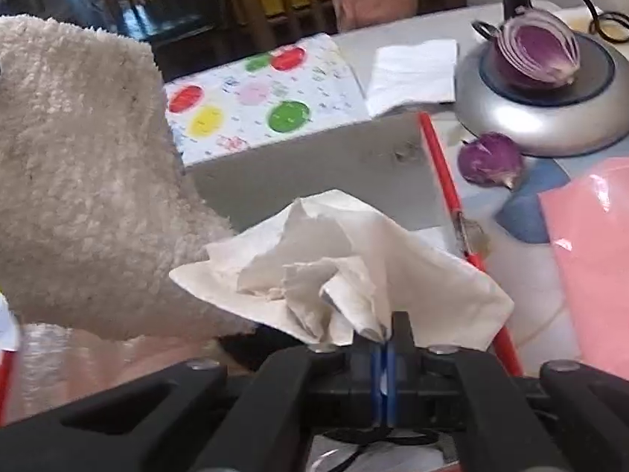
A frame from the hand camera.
If someone blew on the cut purple onion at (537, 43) from the side facing the middle of the photo, which way would it drift in the image, right or left?
[a] left
[b] right
Answer: b
If the robot was trying to centre the cut purple onion, did its aim overshoot to the right?
[a] no
[b] yes
Answer: a
